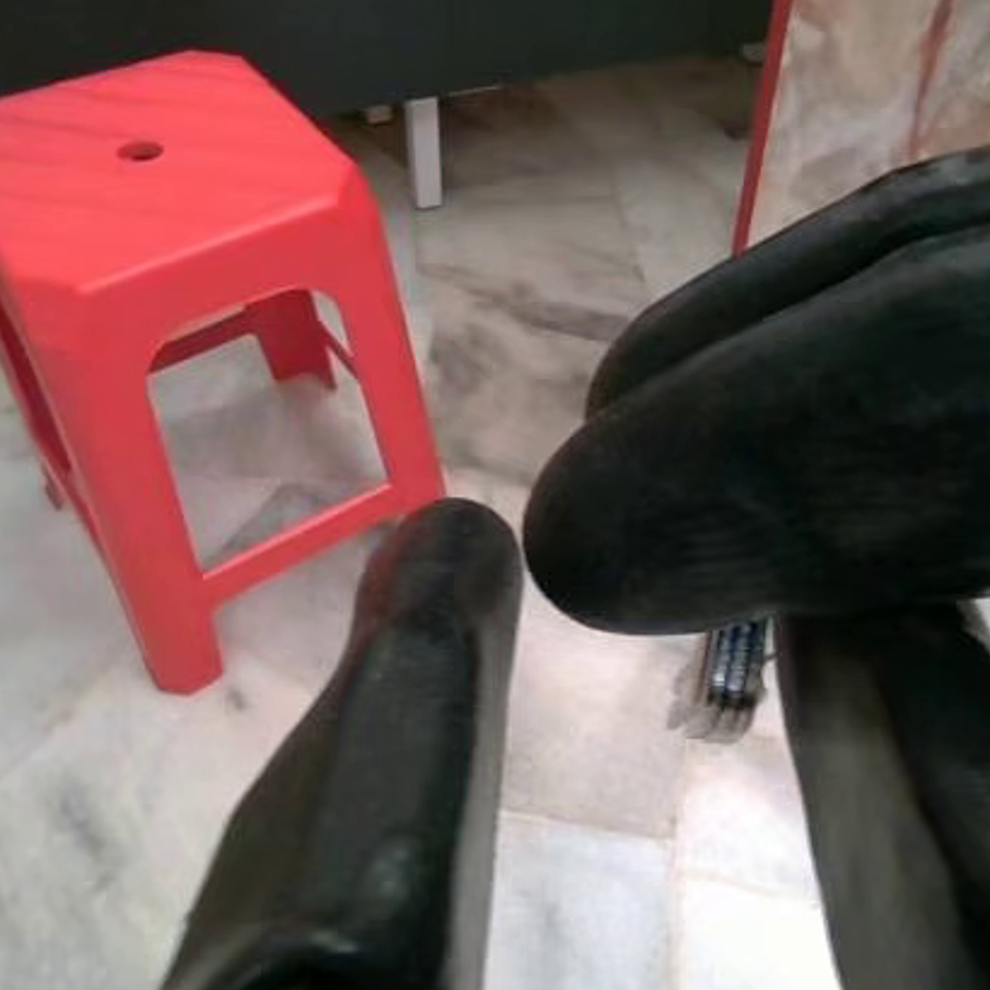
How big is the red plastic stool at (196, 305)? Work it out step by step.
True span ≈ 45.1 cm
Endpoints: (108, 72), (294, 562)
Span in the image = √((294 - 108)² + (562 - 72)²) = 524 px
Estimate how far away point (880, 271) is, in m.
0.065
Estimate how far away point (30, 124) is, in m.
0.782
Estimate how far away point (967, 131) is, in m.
0.801
